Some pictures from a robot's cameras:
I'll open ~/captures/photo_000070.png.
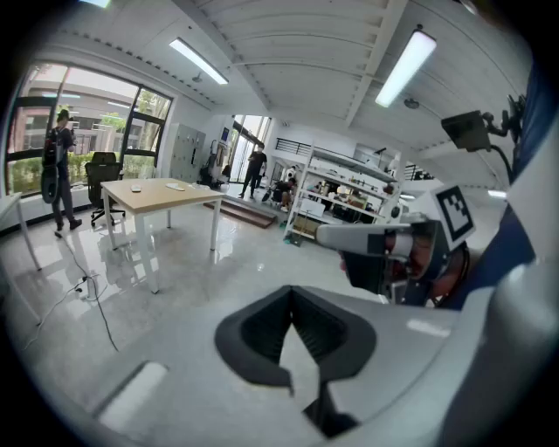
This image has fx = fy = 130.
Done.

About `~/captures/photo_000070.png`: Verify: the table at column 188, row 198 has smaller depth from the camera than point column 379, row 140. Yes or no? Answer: Yes
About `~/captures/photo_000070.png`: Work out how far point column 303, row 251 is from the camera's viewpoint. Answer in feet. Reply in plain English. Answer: The range from the camera to point column 303, row 251 is 7.3 feet.
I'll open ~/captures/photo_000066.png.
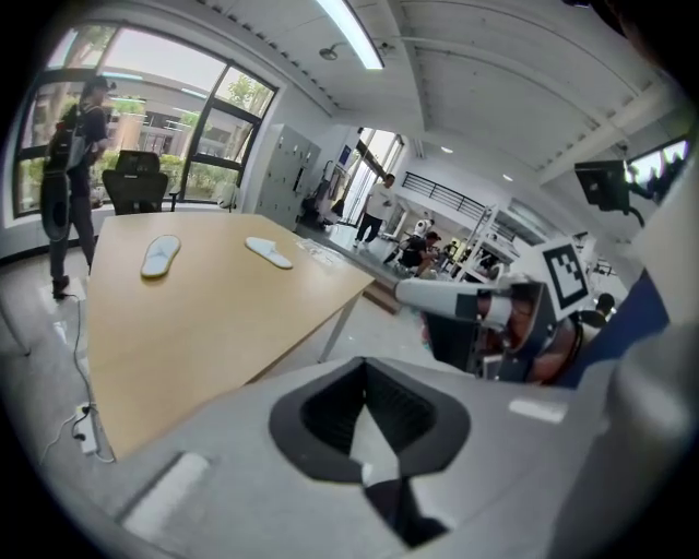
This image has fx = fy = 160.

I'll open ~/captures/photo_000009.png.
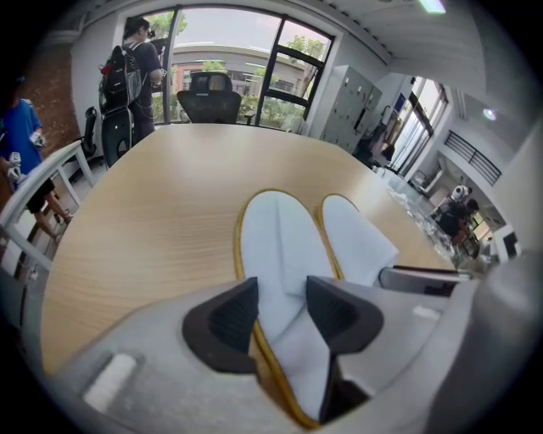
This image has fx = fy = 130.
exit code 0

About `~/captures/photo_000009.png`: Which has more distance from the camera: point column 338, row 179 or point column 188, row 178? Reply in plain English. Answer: Of point column 188, row 178 and point column 338, row 179, the camera is farther from point column 338, row 179.
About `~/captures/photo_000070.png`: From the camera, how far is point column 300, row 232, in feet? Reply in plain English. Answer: Relative to the camera, point column 300, row 232 sits at a depth of 8.4 feet.
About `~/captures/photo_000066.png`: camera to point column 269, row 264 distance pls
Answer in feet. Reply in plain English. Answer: Judging by eye, point column 269, row 264 is 1.8 feet from the camera.
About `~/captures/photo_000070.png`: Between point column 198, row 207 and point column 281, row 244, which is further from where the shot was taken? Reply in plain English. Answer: When point column 281, row 244 and point column 198, row 207 are compared by camera distance, the farther is point column 198, row 207.
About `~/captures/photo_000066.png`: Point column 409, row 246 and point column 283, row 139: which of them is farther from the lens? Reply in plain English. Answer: Comparing point column 283, row 139 and point column 409, row 246, the more distant object is point column 409, row 246.
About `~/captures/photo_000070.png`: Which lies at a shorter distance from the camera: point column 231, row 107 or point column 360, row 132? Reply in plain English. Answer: From the camera's viewpoint, the closer of point column 231, row 107 and point column 360, row 132 is point column 360, row 132.
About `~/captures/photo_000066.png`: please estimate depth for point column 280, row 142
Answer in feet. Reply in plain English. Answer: From the lens, point column 280, row 142 is about 5.9 feet away.
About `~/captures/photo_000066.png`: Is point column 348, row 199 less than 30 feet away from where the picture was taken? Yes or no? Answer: Yes
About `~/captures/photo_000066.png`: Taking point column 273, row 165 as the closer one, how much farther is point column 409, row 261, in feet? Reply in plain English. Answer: The distance from the camera to point column 409, row 261 exceeds that to point column 273, row 165 by 3.5 feet.
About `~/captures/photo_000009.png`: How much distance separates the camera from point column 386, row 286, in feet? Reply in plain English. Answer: Point column 386, row 286 sits 0.4 feet from the camera.
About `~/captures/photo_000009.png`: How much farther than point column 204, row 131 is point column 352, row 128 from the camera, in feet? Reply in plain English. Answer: The distance from the camera to point column 352, row 128 exceeds that to point column 204, row 131 by 4.6 feet.
